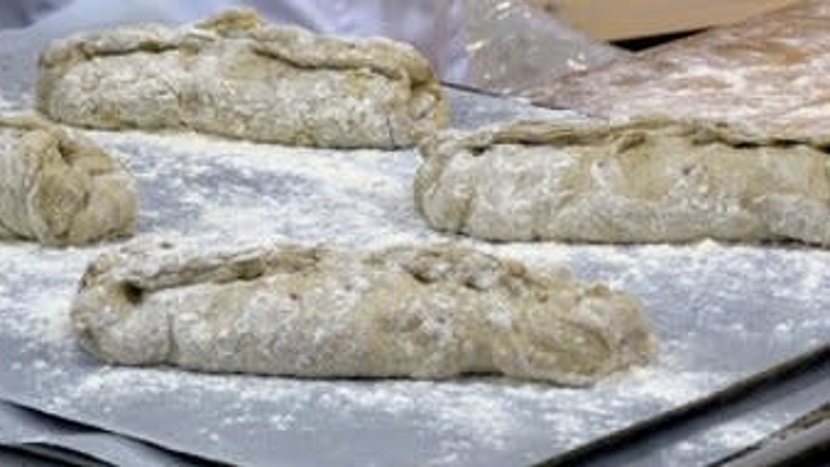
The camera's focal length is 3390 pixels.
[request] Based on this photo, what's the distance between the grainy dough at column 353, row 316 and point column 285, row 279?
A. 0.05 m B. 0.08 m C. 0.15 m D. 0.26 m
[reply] A
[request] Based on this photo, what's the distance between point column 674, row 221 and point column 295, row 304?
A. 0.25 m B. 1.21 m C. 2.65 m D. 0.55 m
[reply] A
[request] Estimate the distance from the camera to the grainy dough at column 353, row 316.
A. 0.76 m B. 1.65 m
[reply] B
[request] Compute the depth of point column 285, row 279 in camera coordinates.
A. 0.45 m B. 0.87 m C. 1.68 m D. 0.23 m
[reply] C
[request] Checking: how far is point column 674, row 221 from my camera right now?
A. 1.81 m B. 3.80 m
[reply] A
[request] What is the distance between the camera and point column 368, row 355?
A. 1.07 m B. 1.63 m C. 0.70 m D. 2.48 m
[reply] B
